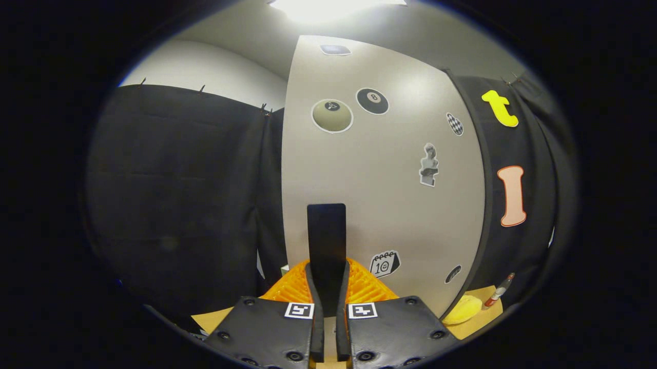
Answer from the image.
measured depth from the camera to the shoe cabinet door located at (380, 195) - 18.3 centimetres.
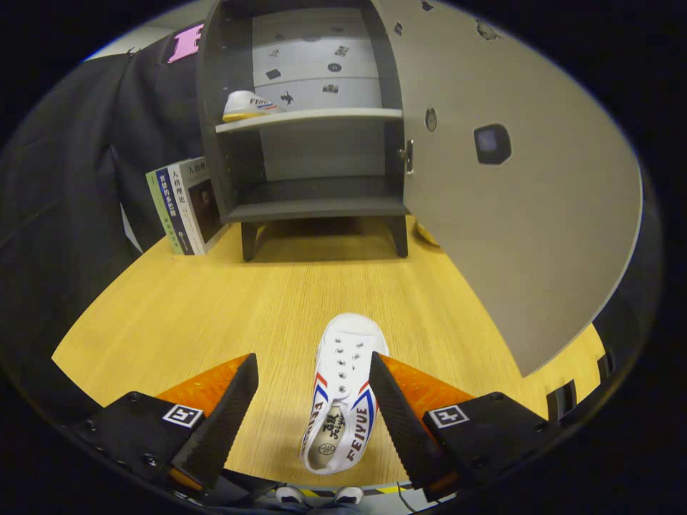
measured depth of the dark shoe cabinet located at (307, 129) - 53.1 centimetres.
